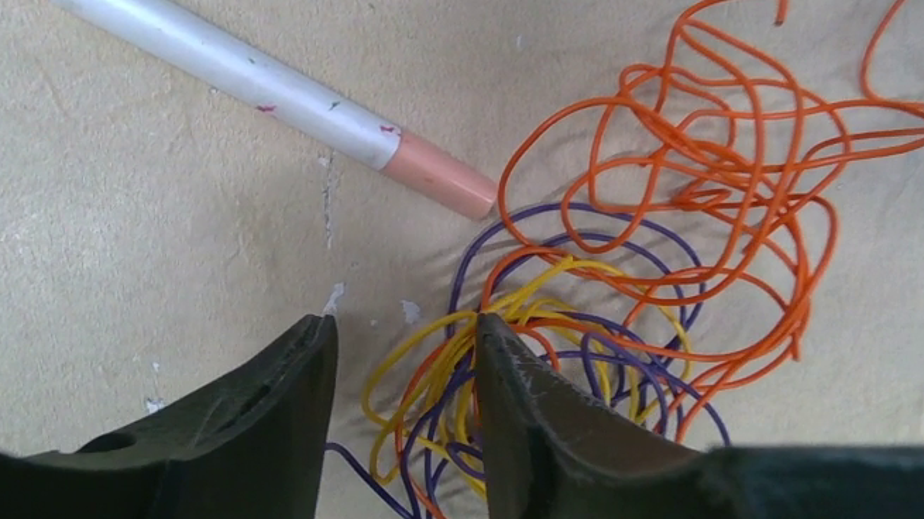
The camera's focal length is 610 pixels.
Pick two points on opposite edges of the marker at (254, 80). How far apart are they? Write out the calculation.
True span ≈ 1.2 cm
Opposite edges: (244, 100), (268, 57)
Span in pixels = sqrt((268 - 244)^2 + (100 - 57)^2) = 49 px
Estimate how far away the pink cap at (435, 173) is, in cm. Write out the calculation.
True span ≈ 3.0 cm
Opposite edges: (395, 152), (492, 203)
Span in pixels = sqrt((492 - 395)^2 + (203 - 152)^2) = 110 px
Distance from the camera = focal length * true span / span in pixels = 610 * 3.0 / 110 = 16.6 cm
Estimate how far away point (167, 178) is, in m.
0.15
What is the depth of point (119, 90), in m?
0.15
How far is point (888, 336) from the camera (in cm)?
21.9
